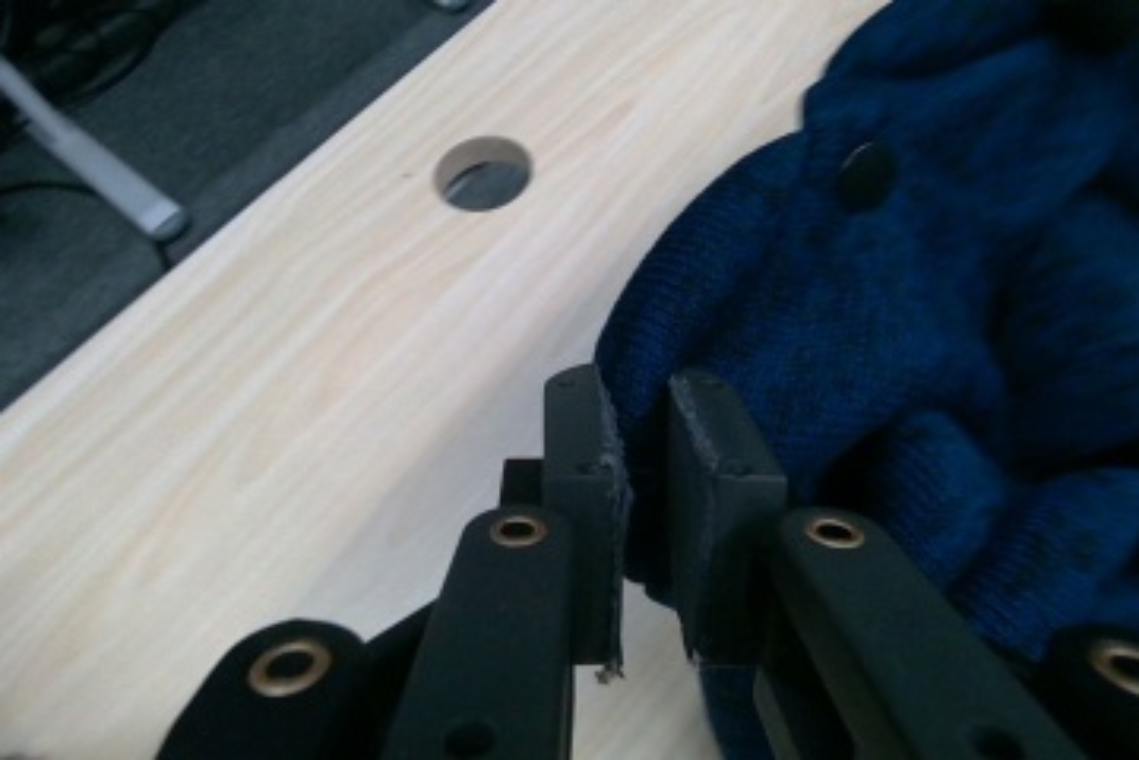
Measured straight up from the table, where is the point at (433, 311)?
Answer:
0 centimeters
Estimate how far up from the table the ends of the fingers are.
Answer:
15 centimeters
